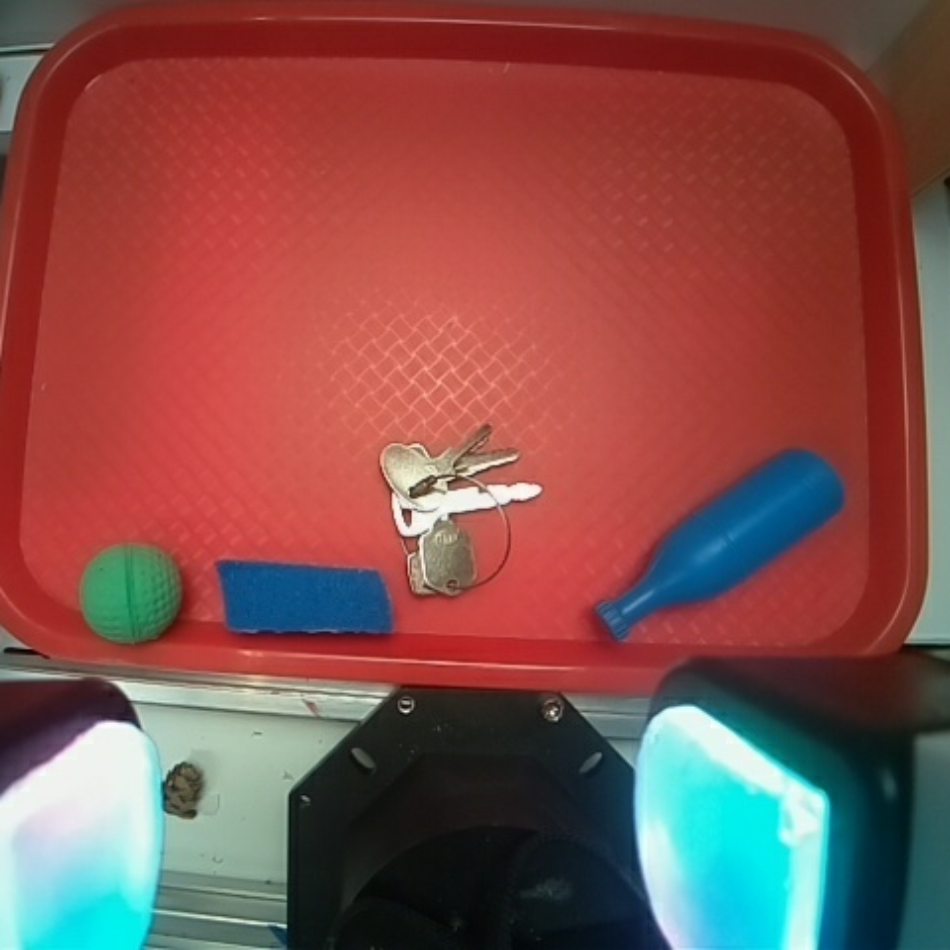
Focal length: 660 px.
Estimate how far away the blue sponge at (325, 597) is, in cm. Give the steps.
Actual size ≈ 6.9 cm
Edge pixels: (222, 597), (388, 597)
Apparent size = 388 - 222 = 166 px
Distance from the camera = focal length * actual size / apparent size = 660 * 6.9 / 166 = 27.4 cm
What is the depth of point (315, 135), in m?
0.301
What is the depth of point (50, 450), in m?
0.291
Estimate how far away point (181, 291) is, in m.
0.296
